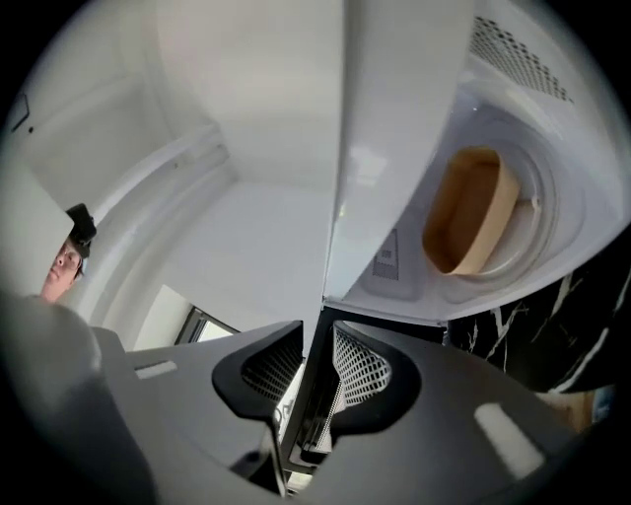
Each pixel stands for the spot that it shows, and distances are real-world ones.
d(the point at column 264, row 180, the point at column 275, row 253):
76.4 centimetres
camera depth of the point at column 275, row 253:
71.7 centimetres
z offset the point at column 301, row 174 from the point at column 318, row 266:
36.8 centimetres
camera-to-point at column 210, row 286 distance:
58.7 centimetres
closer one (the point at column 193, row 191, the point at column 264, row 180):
the point at column 193, row 191
